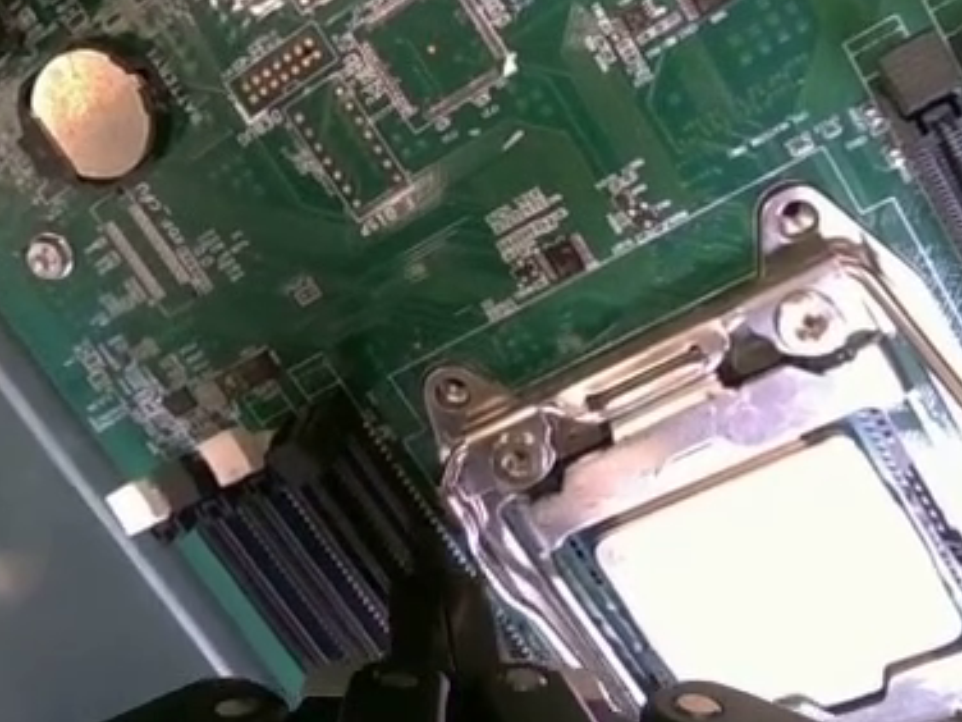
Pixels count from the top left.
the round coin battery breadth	0.02 meters
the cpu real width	0.04 meters
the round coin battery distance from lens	0.15 meters
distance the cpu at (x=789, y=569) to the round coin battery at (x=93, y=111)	0.12 meters
